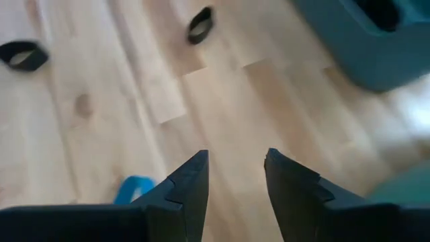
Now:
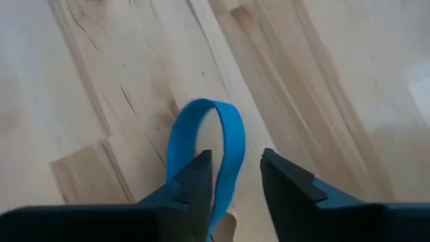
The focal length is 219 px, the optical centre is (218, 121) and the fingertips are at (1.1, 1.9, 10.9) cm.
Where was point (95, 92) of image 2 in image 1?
[74, 169]
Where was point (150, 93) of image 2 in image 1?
[108, 170]
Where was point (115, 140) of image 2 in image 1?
[82, 199]
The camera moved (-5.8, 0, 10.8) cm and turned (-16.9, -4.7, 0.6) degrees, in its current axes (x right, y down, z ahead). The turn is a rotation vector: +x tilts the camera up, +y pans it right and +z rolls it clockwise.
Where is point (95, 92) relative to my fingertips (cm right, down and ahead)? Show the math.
Match in image 1: (74, 169)
Lens distortion: small, but the shift is too small to rely on once the turn is undone
Estimated depth ≈ 13.7 cm
Right of the camera = (x − centre x) × depth / focal length = (95 − 218) × 13.7 / 219 = -7.7 cm
Down from the camera = (y − centre y) × depth / focal length = (92 − 121) × 13.7 / 219 = -1.8 cm
Offset = (right, down, depth) − fingertips = (-7.7, -1.8, 13.7) − (1.1, 1.9, 10.9) = (-8.8, -3.7, 2.8) cm
If I closed now, would that point be between the fingertips? no
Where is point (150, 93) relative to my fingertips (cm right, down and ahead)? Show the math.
Match in image 1: (108, 170)
Lens distortion: small, but the shift is too small to rely on once the turn is undone
Estimated depth ≈ 13.6 cm
Right of the camera = (x − centre x) × depth / focal length = (150 − 218) × 13.6 / 219 = -4.2 cm
Down from the camera = (y − centre y) × depth / focal length = (93 − 121) × 13.6 / 219 = -1.7 cm
Offset = (right, down, depth) − fingertips = (-4.2, -1.7, 13.6) − (1.1, 1.9, 10.9) = (-5.3, -3.6, 2.7) cm
If I closed now, would that point be between the fingertips? no
